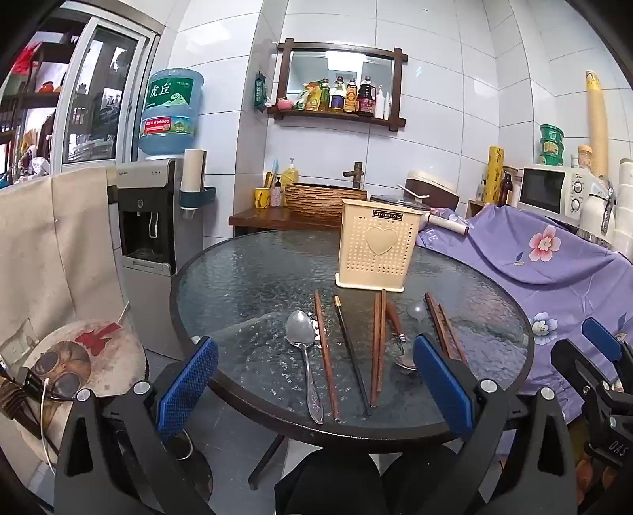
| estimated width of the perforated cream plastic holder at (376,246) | 5.2 inches. |
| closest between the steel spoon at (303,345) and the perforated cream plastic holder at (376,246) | The steel spoon. |
